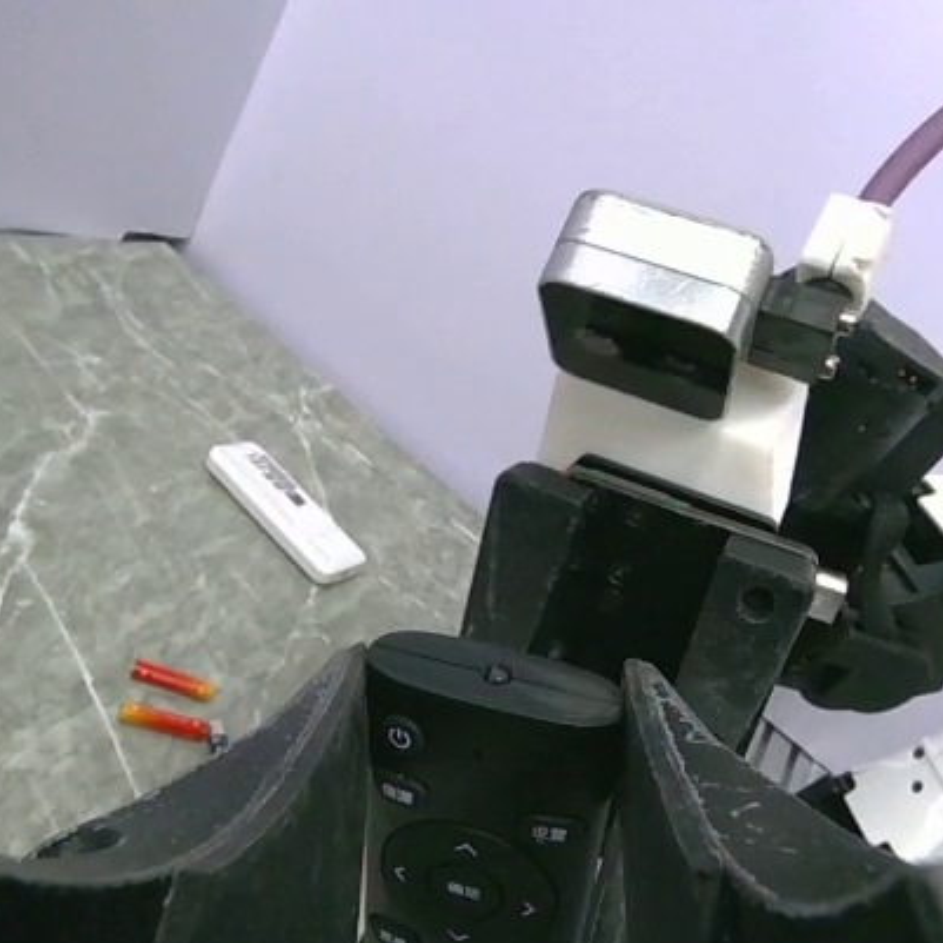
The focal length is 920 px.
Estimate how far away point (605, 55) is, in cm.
70.2
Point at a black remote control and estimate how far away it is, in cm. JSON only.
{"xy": [492, 739], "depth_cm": 12.9}
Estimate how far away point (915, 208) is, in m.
0.653
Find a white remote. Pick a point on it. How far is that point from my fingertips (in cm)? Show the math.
Where the fingertips would meet: pixel (508, 680), depth ≈ 14.9 cm
White remote: pixel (248, 471), depth ≈ 65.0 cm
Forward = object depth − fingertip depth = 65.0 − 14.9 = 50.1 cm
Right of the fingertips ≈ -20.4 cm
Down from the fingertips ≈ -8.8 cm
Distance = √(forward² + right² + down²) = √(50.1² + (-20.4)² + (-8.8)²) = 54.8 cm
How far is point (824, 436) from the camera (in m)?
0.256
